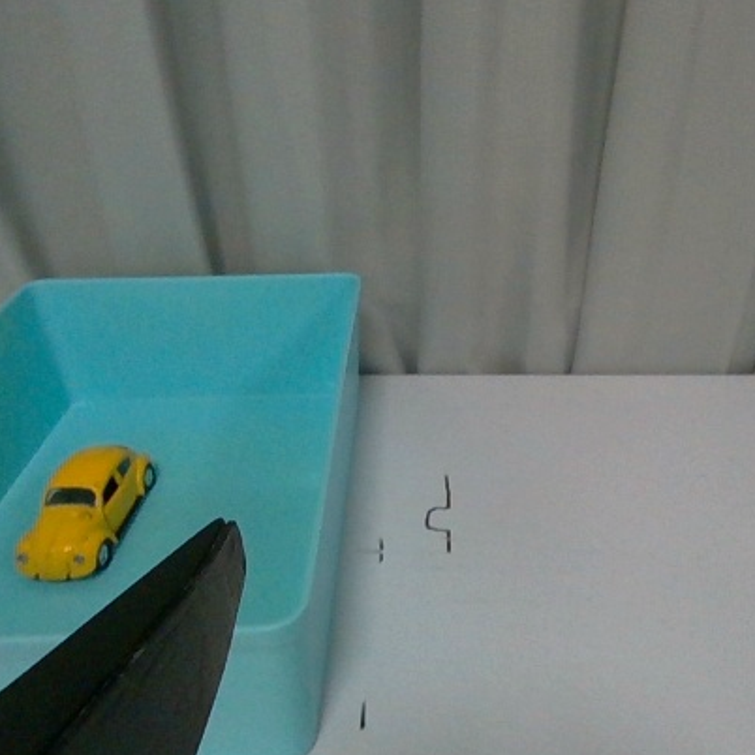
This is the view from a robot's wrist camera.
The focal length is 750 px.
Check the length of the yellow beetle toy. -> 8.5 cm
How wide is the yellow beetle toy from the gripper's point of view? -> 4.5 cm
